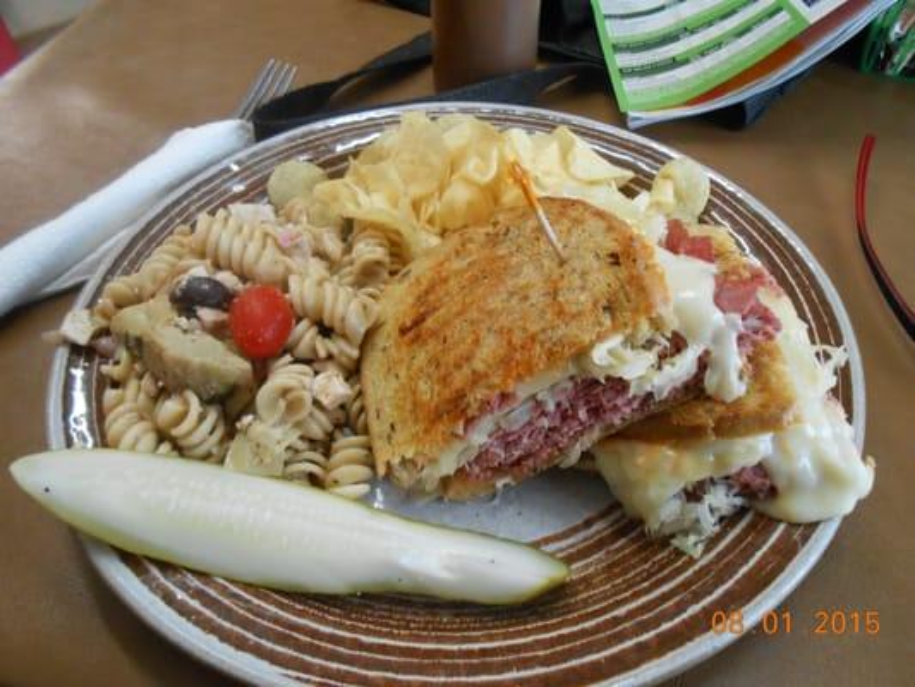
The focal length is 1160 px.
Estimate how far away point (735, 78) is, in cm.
48.0
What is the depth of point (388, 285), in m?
0.380
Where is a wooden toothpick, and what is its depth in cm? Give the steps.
Position in the image: (536, 206)
Edge pixels: (512, 160), (563, 261)
Size in pixels = √((563 − 512)² + (261 − 160)²) = 113 px
Actual size ≈ 3.5 cm
Distance = focal length × actual size / size in pixels = 1160 × 3.5 / 113 = 35.9 cm
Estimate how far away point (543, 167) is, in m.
0.413
